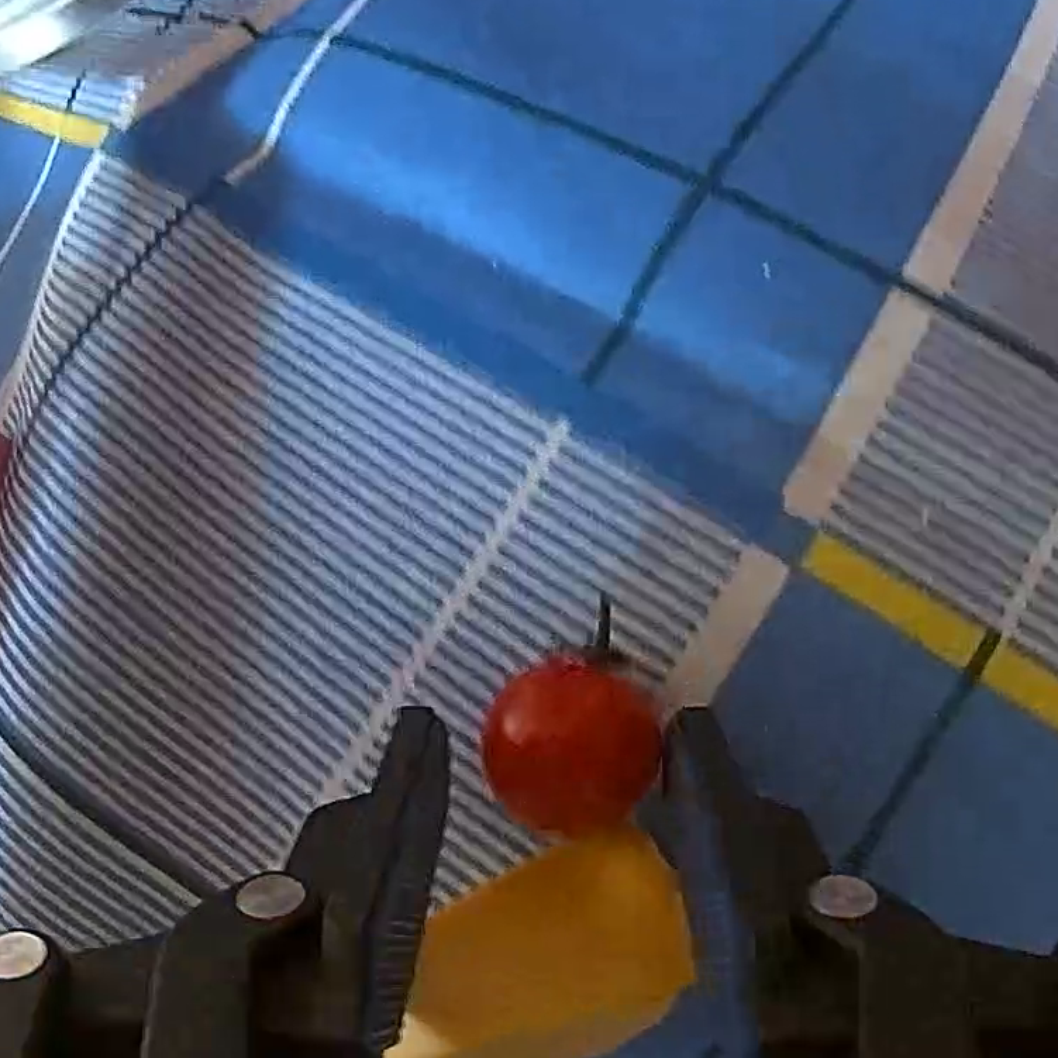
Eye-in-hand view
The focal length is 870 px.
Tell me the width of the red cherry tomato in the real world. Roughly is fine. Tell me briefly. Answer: Somewhere near 25 millimeters.
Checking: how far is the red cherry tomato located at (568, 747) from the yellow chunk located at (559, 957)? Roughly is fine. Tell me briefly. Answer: Roughly 28 millimeters in a straight line.
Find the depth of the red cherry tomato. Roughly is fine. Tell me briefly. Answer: About 113 millimeters from the camera.
